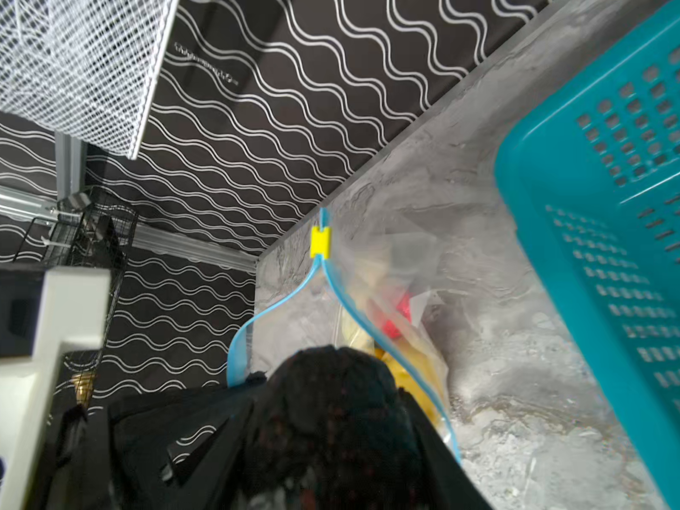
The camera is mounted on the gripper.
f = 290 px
How long would a straight line from the point at <537, 262> to the point at <399, 26> be?
A) 31 centimetres
B) 15 centimetres
A

Compute the depth of the point at <156, 225> in camera coordinates.
A) 63 centimetres
B) 37 centimetres
A

camera to the point at <537, 262> distance pls
A) 28 centimetres
B) 17 centimetres
B

How much is the distance from the point at <123, 416> to the point at <518, 426>?
A) 28 centimetres
B) 56 centimetres
A

How long would a straight line from the point at <156, 225> to the point at <169, 226> be in cm? No need to be exact.
3 centimetres.

